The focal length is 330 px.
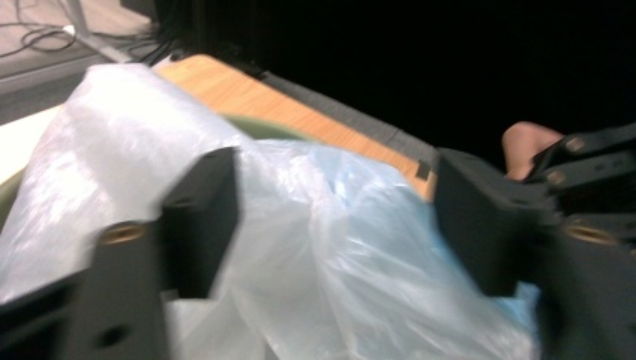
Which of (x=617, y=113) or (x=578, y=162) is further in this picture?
(x=617, y=113)

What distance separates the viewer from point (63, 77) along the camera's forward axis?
153.8 cm

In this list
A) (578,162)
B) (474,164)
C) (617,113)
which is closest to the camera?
(474,164)

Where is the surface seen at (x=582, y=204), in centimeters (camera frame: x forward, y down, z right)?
(14.0, 1.1, 11.6)

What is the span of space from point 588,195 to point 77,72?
2.00 metres

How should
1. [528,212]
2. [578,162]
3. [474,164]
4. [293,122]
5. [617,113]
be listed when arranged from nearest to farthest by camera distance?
[528,212] → [474,164] → [578,162] → [293,122] → [617,113]

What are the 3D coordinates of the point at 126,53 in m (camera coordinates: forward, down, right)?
(1.768, -0.692, -1.041)

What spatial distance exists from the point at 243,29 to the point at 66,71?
34.69 inches

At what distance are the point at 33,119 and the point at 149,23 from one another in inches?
76.78

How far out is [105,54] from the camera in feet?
5.56

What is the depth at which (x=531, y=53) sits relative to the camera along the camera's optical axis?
96.8 centimetres

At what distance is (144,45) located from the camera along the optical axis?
1860 mm

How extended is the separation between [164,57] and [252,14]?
24.80 inches

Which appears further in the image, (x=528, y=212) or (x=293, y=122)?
(x=293, y=122)

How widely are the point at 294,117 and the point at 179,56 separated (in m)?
1.55

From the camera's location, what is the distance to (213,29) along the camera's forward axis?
1564 mm

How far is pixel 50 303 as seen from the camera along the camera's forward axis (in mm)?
62

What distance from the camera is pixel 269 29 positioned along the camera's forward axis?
4.943 feet

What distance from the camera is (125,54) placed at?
1758mm

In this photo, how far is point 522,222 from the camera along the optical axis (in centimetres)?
7.0

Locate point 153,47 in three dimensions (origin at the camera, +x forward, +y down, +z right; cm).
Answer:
(187.1, -76.6, -94.4)

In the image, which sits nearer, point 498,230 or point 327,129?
point 498,230

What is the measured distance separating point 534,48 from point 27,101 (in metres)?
1.93
